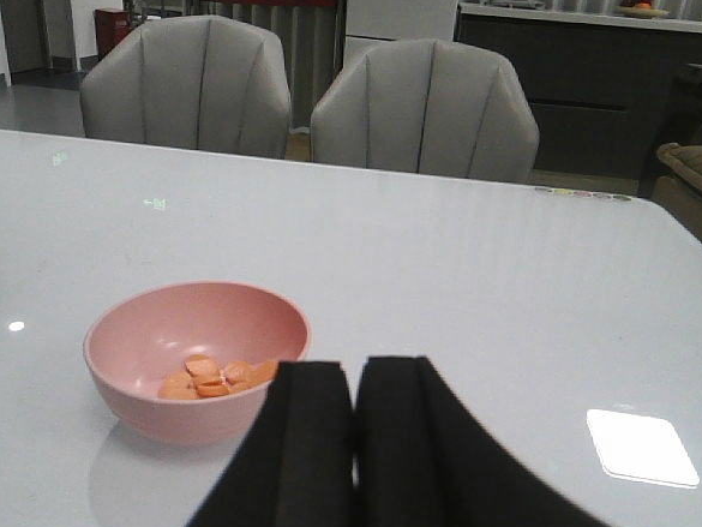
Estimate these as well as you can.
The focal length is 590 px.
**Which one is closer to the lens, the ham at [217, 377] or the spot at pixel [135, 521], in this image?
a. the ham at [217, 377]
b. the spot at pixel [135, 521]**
b

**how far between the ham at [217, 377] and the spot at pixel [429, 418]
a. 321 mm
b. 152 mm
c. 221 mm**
a

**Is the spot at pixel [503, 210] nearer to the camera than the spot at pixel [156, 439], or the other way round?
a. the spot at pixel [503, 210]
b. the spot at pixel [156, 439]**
b

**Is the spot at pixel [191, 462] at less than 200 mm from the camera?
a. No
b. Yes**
a

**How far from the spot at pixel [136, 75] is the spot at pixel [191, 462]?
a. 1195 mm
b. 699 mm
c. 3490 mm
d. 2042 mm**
a

